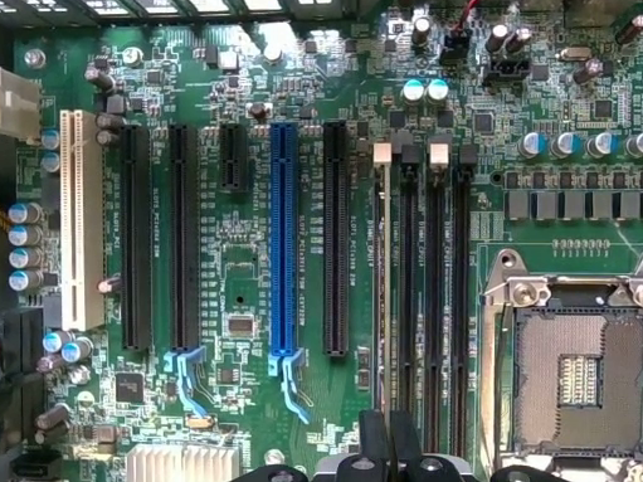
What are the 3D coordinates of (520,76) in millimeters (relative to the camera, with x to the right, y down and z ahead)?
(76, -63, 184)

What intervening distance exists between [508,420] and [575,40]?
0.15 metres

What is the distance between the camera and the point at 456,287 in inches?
7.60

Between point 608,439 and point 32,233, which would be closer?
point 608,439

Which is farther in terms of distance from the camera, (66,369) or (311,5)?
(66,369)

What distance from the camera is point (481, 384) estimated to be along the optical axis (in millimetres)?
193

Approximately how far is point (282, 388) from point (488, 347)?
0.269 ft

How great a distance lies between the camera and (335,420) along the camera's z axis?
7.92 inches

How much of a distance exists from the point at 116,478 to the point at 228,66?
0.589ft

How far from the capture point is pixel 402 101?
19.5 centimetres

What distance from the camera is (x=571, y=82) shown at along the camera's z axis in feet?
0.61

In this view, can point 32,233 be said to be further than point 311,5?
Yes

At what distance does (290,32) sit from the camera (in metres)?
0.20

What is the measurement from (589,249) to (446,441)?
0.310ft

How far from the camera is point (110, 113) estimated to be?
0.21 metres

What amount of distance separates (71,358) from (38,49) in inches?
5.04

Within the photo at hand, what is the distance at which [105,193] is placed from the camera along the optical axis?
0.21 metres

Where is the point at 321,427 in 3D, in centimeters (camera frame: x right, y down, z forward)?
(0.0, 7.6, 20.2)

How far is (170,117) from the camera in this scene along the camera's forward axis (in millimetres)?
206

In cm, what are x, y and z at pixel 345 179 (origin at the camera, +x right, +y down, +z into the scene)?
(1.0, -2.4, 19.5)
